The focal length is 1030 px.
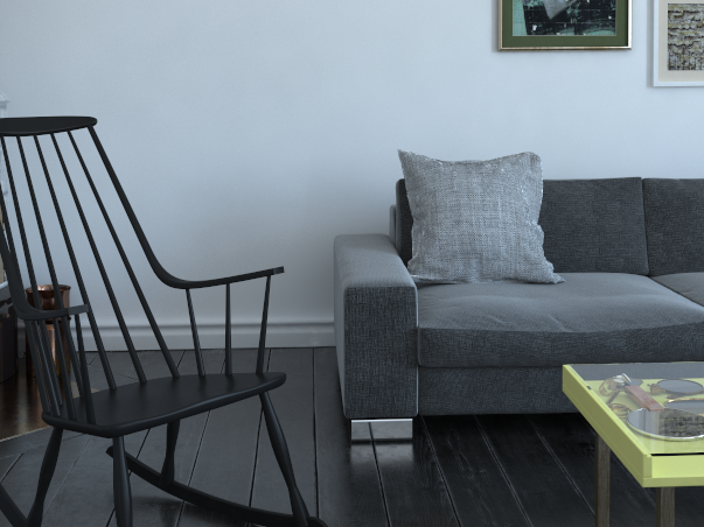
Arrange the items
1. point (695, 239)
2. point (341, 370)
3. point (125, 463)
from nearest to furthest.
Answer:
point (125, 463), point (341, 370), point (695, 239)

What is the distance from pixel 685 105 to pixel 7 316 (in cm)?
282

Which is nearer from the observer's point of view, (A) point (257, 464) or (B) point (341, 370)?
(A) point (257, 464)

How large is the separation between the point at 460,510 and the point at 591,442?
649 mm

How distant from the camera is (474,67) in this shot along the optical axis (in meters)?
4.16

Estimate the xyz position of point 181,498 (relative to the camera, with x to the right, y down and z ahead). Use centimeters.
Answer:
(-44, 61, 280)

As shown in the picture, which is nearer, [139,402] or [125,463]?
[125,463]

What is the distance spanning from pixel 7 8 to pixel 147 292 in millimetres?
1273

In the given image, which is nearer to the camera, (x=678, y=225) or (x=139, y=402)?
(x=139, y=402)

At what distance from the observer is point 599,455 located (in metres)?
2.51

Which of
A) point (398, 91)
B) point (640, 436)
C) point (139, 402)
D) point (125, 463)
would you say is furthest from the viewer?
point (640, 436)

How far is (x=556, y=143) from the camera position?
424 centimetres

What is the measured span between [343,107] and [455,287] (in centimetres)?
103

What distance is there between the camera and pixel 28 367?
3.93 m

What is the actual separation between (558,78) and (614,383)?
7503 mm

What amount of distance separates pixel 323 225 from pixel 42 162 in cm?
167

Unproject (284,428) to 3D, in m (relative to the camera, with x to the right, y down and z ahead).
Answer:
(-0.21, 0.51, 3.35)

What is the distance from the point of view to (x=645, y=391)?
10988 millimetres

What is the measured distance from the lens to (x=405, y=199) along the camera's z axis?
3.87m

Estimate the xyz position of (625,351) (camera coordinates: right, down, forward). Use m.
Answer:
(0.83, 0.26, 3.16)

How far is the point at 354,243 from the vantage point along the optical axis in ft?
12.7

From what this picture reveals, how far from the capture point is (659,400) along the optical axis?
427 inches

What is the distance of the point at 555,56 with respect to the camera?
417 centimetres
